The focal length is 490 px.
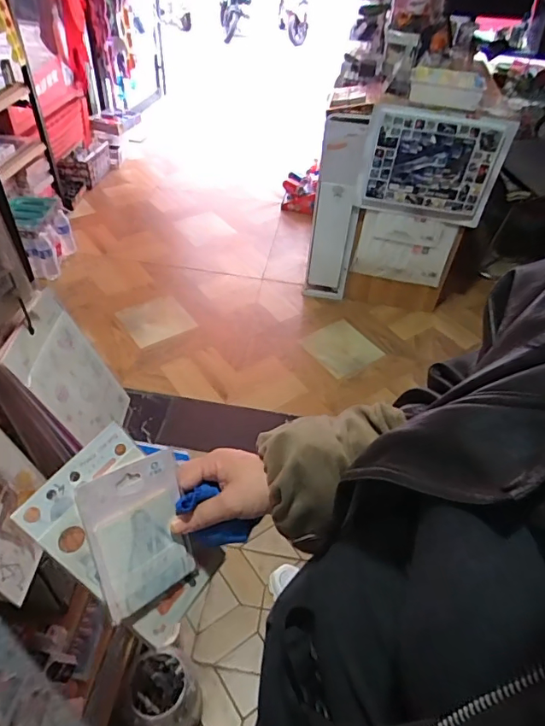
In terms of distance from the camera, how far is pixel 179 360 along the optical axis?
5.932 ft

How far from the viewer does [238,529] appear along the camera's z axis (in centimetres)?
43.5

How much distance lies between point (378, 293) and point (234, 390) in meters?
0.761

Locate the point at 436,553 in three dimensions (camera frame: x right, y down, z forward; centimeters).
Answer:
(8.2, 9.5, 24.3)

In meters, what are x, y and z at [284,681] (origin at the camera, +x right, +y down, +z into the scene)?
(0.009, 0.246, 0.376)

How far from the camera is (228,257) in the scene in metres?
2.251

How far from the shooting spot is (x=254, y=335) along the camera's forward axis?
1934 mm

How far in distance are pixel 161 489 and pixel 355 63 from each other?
6.338 ft

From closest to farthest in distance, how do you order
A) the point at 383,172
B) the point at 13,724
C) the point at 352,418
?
the point at 13,724, the point at 352,418, the point at 383,172

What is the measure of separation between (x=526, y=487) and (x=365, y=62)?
1992mm

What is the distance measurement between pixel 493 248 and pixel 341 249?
0.781m

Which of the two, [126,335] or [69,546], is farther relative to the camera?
[126,335]

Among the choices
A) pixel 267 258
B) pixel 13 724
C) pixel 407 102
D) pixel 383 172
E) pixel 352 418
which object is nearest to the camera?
pixel 13 724

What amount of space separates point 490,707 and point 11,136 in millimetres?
2486

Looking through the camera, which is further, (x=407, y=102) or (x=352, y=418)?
(x=407, y=102)

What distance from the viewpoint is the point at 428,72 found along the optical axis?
159.4 cm

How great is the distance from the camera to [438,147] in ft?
5.217

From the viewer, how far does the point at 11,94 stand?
77.54 inches

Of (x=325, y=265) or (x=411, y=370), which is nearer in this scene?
(x=411, y=370)

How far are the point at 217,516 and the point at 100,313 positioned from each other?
1.652 m

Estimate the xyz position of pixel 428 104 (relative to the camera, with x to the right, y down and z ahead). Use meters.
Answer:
(0.485, -0.805, 1.516)

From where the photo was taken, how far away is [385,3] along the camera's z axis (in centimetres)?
174.5

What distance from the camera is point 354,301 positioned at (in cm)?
203.1
